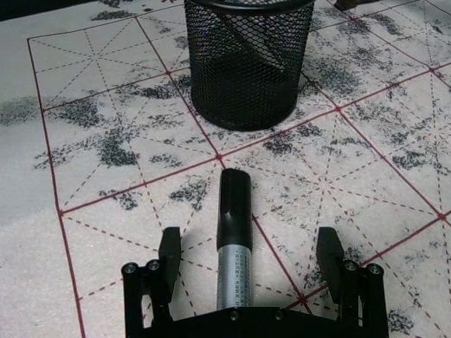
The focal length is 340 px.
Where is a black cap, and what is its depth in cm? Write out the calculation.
Pixel: (234, 210)
Edges: (219, 209), (250, 209)
Size in the image = 250 − 219 = 31 px
Physical size ≈ 1.7 cm
Distance = focal length × physical size ÷ size in the image = 340 × 1.7 ÷ 31 = 18.6 cm
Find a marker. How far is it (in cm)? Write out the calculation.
Pixel: (234, 242)
Edges: (216, 239), (251, 239)
Size in the image = 251 − 216 = 35 px
Physical size ≈ 1.8 cm
Distance = focal length × physical size ÷ size in the image = 340 × 1.8 ÷ 35 = 17.5 cm
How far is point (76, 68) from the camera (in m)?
0.284
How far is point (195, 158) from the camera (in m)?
0.227
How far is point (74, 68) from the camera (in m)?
0.283
